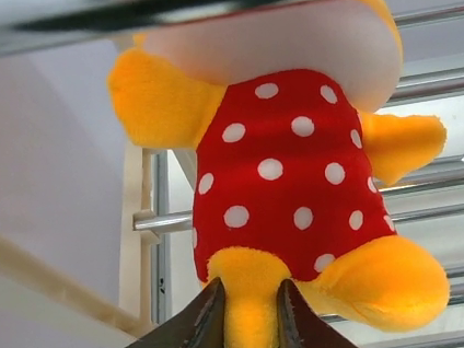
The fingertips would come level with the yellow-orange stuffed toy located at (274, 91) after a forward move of 2 inches.
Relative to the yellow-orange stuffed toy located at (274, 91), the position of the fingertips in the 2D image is lower.
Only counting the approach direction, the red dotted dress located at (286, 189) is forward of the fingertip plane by 1 inch.
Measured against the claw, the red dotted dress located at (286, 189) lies right.
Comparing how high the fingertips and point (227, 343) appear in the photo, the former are higher.
